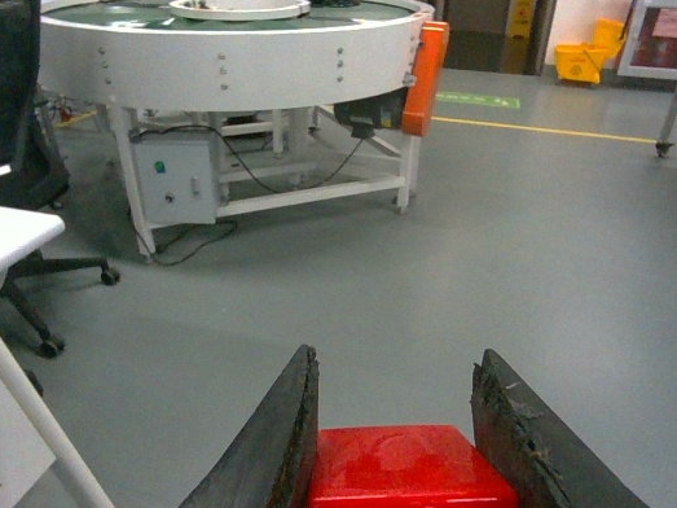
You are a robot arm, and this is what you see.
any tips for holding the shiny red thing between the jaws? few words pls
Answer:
Grip evenly from both sides, don't let it slip
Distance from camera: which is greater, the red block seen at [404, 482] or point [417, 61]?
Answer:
point [417, 61]
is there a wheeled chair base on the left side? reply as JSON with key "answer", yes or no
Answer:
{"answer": "yes"}
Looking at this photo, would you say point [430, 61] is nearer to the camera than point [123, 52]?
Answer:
no
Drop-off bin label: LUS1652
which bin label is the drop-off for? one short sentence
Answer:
The drop-off bin label is LUS1652.
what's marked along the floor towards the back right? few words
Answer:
A long yellow line
